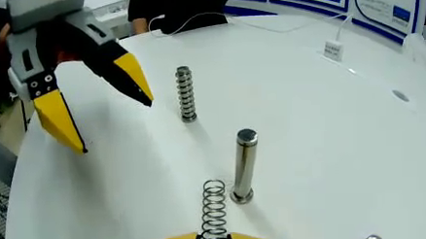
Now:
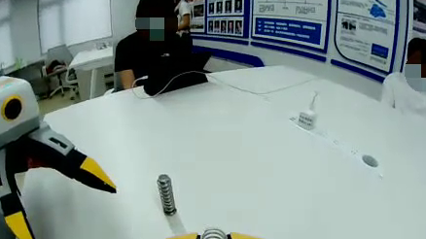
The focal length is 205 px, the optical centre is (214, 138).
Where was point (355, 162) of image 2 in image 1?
[386, 93]
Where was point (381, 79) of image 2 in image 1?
[402, 40]
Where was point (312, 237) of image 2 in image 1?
[353, 151]
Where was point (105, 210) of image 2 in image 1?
[115, 124]
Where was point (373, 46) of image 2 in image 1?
[395, 8]
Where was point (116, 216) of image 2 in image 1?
[126, 128]
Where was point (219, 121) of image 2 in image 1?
[241, 49]
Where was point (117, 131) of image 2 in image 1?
hidden
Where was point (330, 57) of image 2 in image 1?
[351, 16]
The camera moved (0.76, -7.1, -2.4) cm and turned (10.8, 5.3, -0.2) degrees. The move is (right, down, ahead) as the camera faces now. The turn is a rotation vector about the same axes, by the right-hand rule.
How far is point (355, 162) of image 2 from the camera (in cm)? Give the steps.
Match in image 1: (386, 93)
Lens distortion: too large to triangulate
Depth by eye: about 32.3 cm
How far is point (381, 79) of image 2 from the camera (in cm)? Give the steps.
Match in image 1: (402, 40)
Lens distortion: too large to triangulate
Depth by eye: about 139.3 cm
